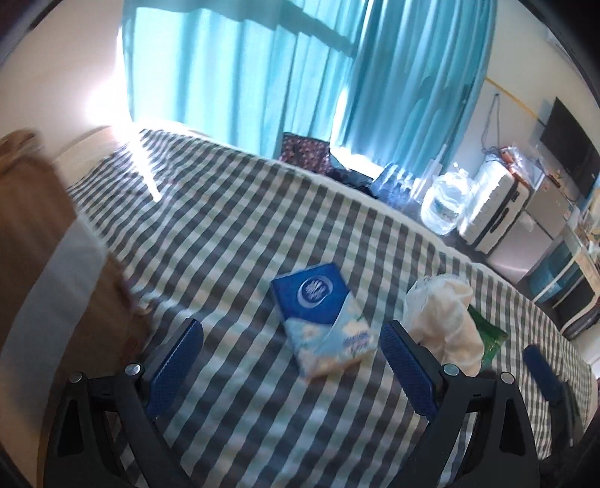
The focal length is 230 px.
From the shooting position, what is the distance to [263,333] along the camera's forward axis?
0.470ft

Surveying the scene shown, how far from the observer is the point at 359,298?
0.168m

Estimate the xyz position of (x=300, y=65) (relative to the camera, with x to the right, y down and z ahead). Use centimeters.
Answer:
(5.1, -97.5, 87.9)

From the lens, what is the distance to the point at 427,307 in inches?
5.29

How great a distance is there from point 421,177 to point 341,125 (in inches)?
29.16

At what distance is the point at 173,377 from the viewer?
0.073m

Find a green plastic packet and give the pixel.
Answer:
[491,338]

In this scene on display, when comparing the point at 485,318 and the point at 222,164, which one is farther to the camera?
the point at 222,164

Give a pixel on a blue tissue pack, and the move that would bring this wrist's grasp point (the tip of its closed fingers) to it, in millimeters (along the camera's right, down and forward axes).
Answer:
(319, 319), offset (18, 4, 8)

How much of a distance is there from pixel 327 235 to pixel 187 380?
15.6 centimetres

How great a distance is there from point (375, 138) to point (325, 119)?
43.4 centimetres

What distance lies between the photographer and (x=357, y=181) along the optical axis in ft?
4.479

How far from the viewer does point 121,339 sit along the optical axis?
0.097 metres

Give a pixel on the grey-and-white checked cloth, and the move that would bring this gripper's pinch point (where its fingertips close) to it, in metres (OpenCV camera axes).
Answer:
(224, 233), offset (-0.054, -0.054, 0.054)

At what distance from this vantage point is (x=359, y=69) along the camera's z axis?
121.0 cm

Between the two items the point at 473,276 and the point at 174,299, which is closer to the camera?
the point at 174,299

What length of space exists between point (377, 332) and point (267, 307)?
8.2 cm

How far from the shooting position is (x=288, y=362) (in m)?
0.134

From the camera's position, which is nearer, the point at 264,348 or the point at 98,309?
the point at 98,309

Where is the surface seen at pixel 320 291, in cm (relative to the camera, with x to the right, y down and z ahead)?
(1.9, 2.2, 14.9)
